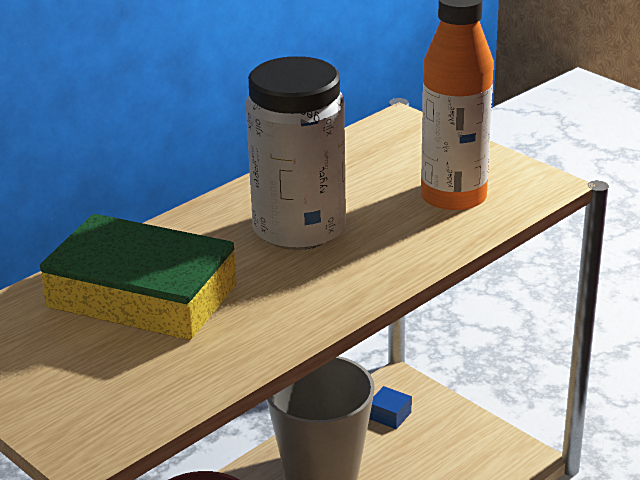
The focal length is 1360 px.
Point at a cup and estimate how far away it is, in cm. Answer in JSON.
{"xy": [323, 439], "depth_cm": 106.9}
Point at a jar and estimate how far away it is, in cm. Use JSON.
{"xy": [296, 152], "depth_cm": 89.5}
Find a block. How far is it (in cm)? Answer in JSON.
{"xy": [390, 407], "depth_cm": 118.4}
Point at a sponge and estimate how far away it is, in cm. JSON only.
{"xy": [139, 275], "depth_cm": 85.7}
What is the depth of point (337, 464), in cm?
109.2
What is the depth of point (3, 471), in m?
1.17
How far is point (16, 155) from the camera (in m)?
1.44
